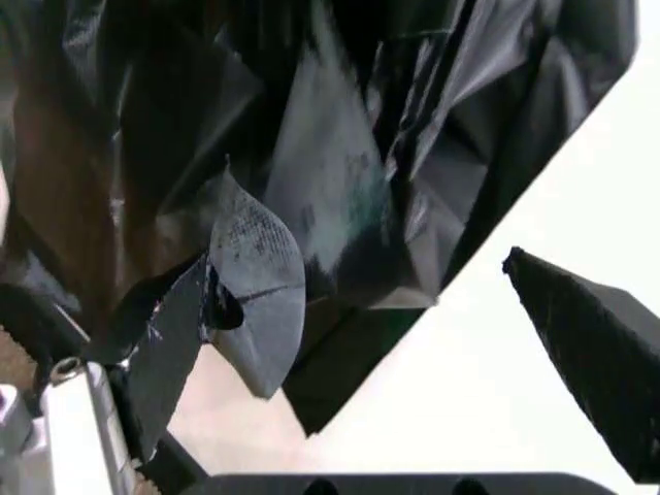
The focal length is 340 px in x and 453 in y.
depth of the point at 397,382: 301 millimeters
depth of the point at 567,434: 285 millimeters
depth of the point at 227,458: 356 millimeters
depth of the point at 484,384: 288 millimeters
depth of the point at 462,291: 274 millimeters
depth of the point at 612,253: 249 millimeters
